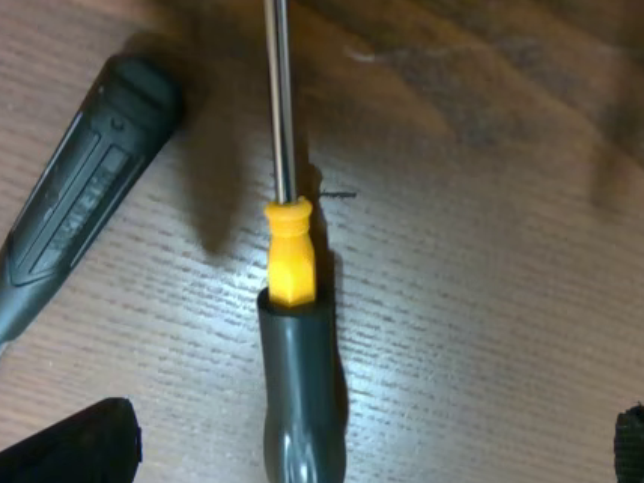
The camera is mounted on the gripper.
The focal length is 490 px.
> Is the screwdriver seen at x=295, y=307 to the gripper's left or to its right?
Left for the screwdriver seen at x=295, y=307.
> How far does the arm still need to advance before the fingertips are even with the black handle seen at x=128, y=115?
Close to 3 centimetres.
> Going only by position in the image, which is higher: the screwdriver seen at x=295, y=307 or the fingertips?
In the image, the screwdriver seen at x=295, y=307 appears higher than the fingertips.
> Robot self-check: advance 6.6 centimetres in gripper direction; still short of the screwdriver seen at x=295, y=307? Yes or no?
No.
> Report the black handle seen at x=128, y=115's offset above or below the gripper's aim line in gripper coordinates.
Shift 5 centimetres up.
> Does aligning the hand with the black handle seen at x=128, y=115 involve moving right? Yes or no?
No.
